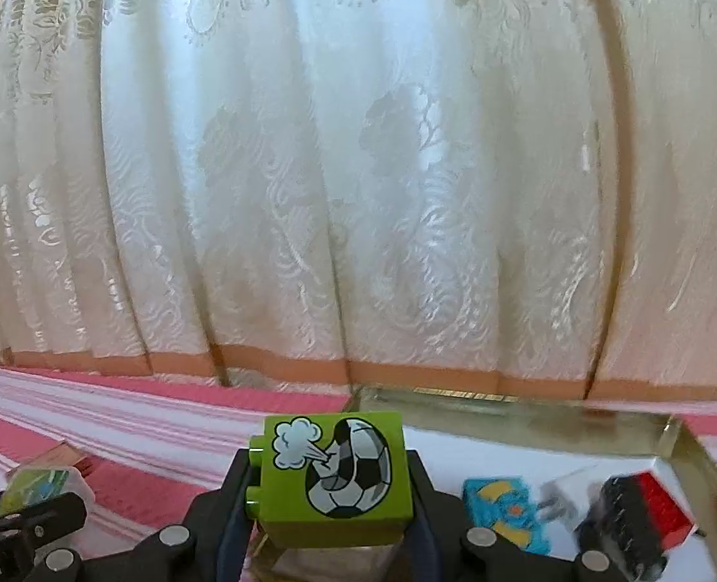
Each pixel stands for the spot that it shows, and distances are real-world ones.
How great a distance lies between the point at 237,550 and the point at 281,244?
31.5cm

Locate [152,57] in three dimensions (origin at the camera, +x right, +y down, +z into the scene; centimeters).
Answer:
(-22.2, -28.1, 35.1)

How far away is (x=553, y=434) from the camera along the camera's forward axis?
28.0cm

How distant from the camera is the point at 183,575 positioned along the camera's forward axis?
0.057 m

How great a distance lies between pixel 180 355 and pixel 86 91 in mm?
342

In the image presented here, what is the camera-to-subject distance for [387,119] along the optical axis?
337 mm

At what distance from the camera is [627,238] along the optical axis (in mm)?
319

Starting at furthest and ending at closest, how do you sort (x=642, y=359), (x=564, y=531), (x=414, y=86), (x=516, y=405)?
(x=642, y=359), (x=414, y=86), (x=516, y=405), (x=564, y=531)

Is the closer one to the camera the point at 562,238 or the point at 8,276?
the point at 562,238

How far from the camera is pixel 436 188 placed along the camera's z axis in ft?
1.114

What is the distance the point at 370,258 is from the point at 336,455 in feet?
0.978

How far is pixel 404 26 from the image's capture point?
30.2cm

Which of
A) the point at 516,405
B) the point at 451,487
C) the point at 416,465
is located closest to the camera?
the point at 416,465

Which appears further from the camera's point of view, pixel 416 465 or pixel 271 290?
pixel 271 290

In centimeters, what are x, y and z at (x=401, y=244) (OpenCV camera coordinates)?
(4.0, -4.4, 36.6)

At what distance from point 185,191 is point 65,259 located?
19.4 cm

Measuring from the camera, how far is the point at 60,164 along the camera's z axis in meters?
0.360

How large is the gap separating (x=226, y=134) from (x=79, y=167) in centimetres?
18.5

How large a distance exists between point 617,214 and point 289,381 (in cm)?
38.6

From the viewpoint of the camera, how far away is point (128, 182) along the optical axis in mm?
353

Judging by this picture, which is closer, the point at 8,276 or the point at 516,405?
the point at 516,405

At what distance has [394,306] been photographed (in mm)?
386

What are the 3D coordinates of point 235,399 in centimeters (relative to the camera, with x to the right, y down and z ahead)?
(-13.0, 11.3, 39.4)
